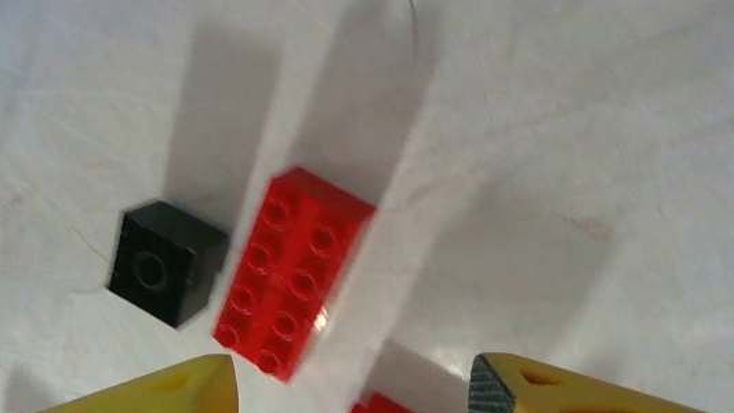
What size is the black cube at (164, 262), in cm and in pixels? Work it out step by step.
Real span ≈ 3.6 cm
Endpoints: (118, 239), (212, 286)
Span in the image = sqrt((212 - 118)^2 + (286 - 239)^2) = 105 px
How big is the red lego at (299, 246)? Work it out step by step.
Real span ≈ 6.6 cm
Endpoints: (248, 359), (328, 183)
Span in the image = sqrt((328 - 248)^2 + (359 - 183)^2) = 193 px
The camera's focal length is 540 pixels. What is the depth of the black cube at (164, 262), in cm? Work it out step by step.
Depth = focal length * real span / span in the image = 540 * 3.6 / 105 = 18.5 cm
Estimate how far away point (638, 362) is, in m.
0.157
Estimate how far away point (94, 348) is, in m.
0.234
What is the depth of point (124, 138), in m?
0.204
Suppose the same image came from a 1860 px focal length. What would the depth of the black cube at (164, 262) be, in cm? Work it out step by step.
Depth = focal length * real span / span in the image = 1860 * 3.6 / 105 = 63.8 cm
